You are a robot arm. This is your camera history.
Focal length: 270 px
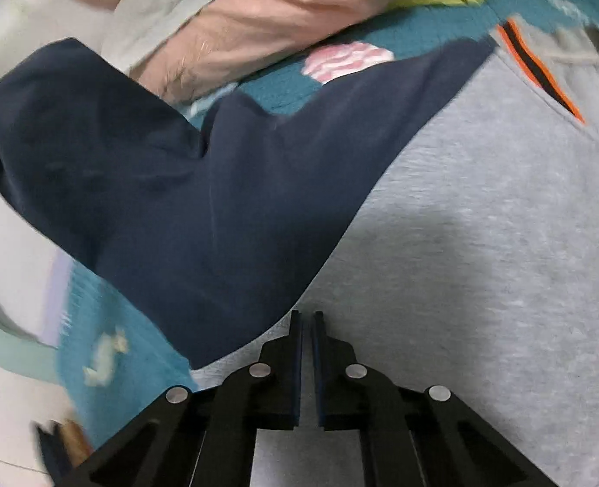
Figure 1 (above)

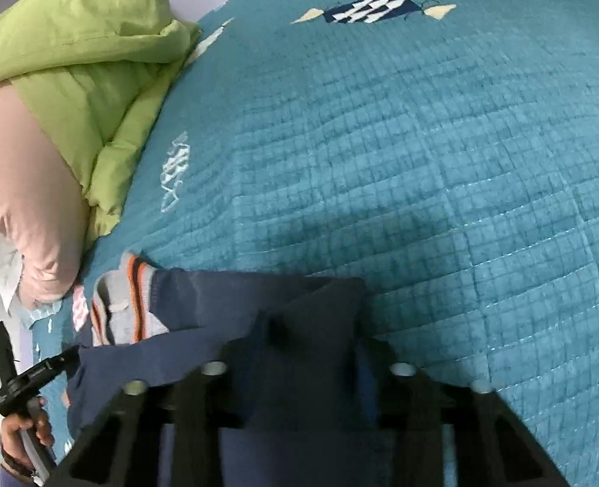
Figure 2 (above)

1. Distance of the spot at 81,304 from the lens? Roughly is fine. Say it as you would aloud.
Two hundred ninety-two millimetres.
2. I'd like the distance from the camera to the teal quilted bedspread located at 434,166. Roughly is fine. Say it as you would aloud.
One hundred twelve millimetres.
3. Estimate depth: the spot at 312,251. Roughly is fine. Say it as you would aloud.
One hundred thirty-two millimetres.
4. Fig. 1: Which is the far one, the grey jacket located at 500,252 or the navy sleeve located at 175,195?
The navy sleeve.
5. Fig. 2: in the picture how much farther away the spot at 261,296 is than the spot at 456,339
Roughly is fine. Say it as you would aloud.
Forty-five millimetres.
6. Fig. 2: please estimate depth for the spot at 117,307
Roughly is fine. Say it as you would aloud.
Two hundred seventeen millimetres.
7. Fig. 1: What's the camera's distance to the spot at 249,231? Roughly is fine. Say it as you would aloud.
One hundred fifty-seven millimetres.
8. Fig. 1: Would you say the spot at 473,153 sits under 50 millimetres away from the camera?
No.
